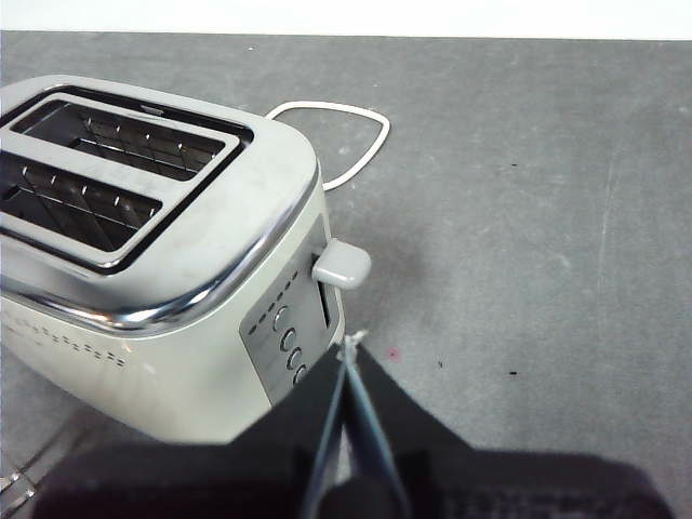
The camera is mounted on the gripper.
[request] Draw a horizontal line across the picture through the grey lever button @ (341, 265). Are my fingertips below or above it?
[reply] Below.
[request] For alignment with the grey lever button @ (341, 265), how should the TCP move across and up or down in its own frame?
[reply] Left 7 mm, down 31 mm.
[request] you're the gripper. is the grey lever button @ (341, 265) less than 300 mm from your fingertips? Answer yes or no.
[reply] Yes.
